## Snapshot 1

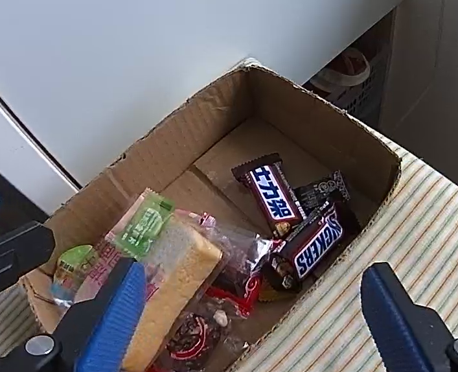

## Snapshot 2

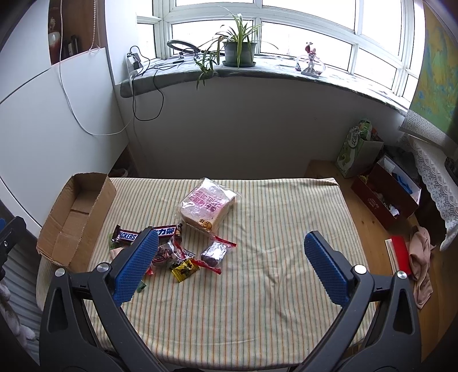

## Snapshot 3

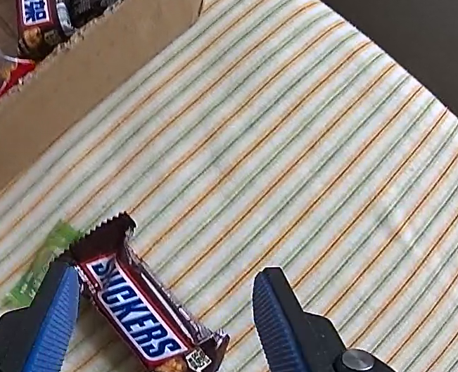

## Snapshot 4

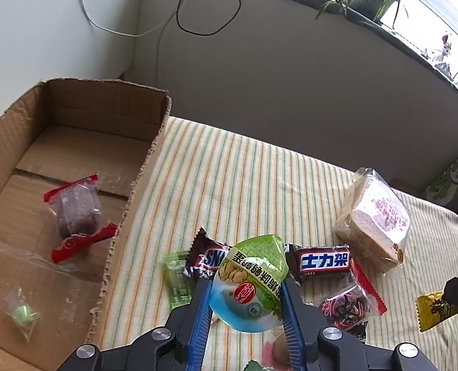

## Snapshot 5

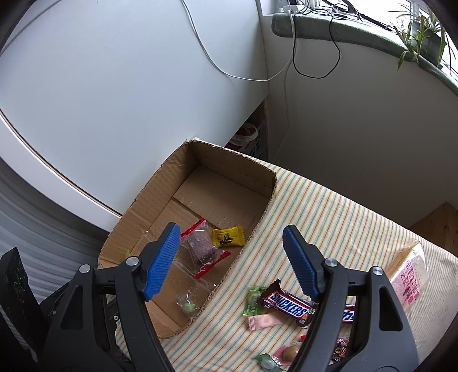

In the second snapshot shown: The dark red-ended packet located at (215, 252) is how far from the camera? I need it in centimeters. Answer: It's about 28.0cm away.
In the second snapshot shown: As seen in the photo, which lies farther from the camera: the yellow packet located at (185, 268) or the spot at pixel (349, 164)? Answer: The spot at pixel (349, 164) is further away.
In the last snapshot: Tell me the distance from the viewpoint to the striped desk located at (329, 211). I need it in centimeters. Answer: It's roughly 22.9cm from the lens.
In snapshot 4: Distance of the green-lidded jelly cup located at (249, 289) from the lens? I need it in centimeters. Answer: 9.8cm.
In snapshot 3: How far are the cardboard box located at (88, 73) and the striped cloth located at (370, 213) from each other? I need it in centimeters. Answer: 14.8cm
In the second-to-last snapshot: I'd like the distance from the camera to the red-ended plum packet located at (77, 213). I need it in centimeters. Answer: Looks like 15.9cm.
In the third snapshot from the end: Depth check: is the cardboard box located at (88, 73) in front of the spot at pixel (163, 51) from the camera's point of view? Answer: Yes
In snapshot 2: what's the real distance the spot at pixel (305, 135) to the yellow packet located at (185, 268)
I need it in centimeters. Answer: Looks like 74.2cm.
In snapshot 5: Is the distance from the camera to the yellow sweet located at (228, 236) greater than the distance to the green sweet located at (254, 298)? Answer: Yes
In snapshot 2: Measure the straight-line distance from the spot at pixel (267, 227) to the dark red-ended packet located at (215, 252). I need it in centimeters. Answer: My estimate is 12.5cm.
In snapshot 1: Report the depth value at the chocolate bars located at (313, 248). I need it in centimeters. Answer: Approximately 27.8cm.
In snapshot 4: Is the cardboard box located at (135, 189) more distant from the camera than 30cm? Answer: No
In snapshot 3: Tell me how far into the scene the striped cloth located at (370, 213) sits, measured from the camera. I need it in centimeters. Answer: Around 20.1cm.
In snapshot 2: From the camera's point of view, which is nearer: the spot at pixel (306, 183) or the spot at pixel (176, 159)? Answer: Closer: the spot at pixel (306, 183)
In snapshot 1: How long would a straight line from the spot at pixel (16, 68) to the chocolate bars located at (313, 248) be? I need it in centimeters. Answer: They're about 25.9cm apart.
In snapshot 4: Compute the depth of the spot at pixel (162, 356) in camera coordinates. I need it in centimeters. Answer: Roughly 6.5cm from the viewpoint.
